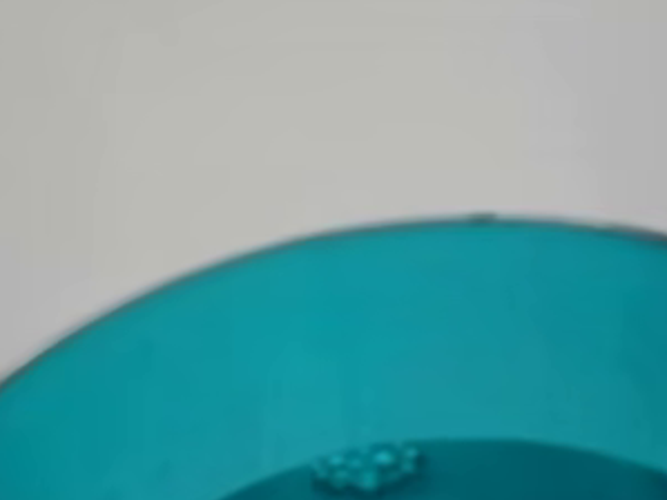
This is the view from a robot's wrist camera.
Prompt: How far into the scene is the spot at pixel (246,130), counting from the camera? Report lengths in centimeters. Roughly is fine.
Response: 29 cm.

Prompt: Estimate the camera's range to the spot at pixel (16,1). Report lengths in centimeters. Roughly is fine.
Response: 36 cm.

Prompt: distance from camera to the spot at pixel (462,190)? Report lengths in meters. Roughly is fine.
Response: 0.25 m.

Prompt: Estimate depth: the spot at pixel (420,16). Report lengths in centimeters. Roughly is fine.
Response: 31 cm.

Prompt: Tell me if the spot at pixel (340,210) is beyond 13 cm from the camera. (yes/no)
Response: Yes.

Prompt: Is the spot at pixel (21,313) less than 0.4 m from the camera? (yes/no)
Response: Yes.

